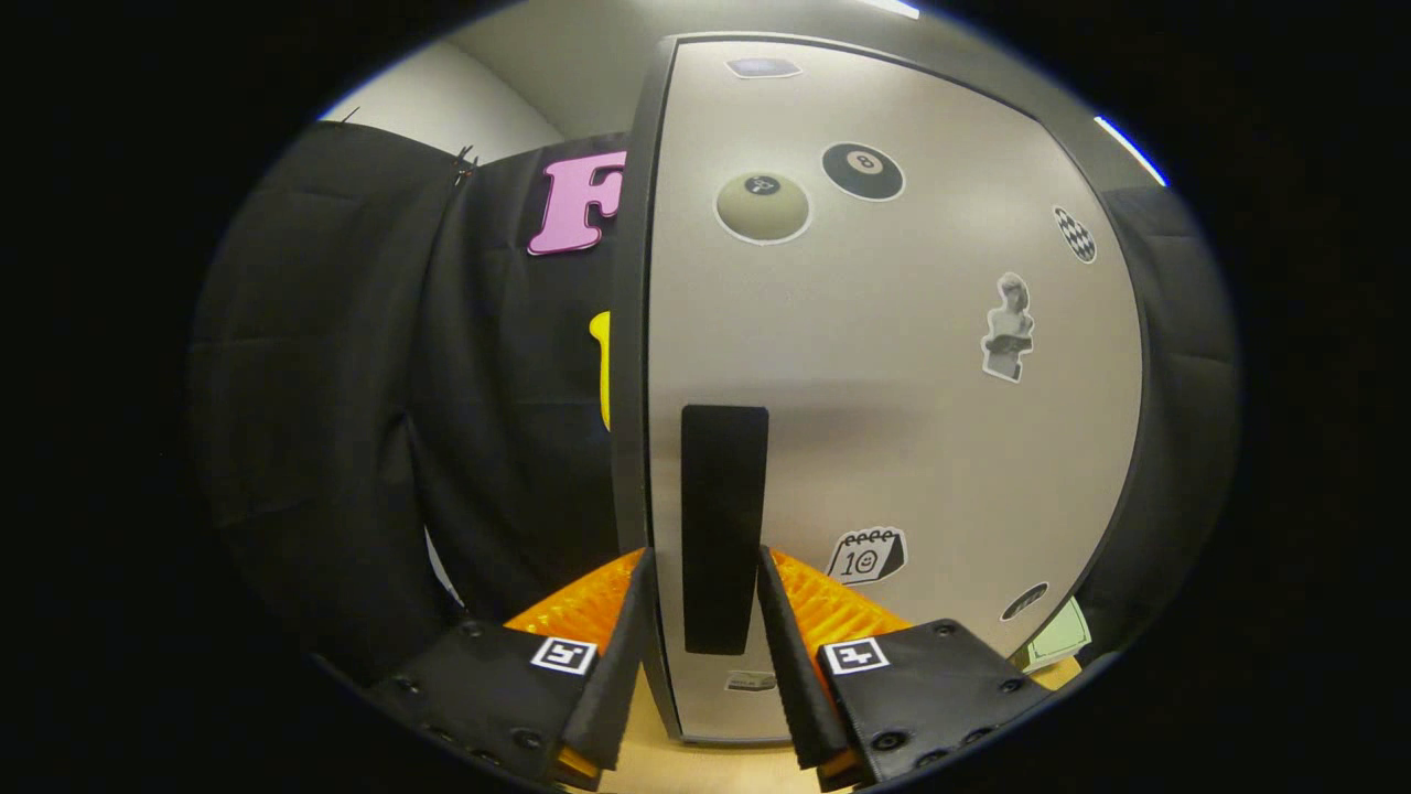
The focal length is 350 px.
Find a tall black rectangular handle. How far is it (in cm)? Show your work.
Location: (722, 529)
Opposite edges: (681, 529), (761, 529)
Apparent span = 761 - 681 = 80 px
Physical span ≈ 3.4 cm
Distance = focal length * physical span / apparent span = 350 * 3.4 / 80 = 14.9 cm
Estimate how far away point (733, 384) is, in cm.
14.8
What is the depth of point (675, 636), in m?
0.15
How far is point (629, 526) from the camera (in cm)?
15.3
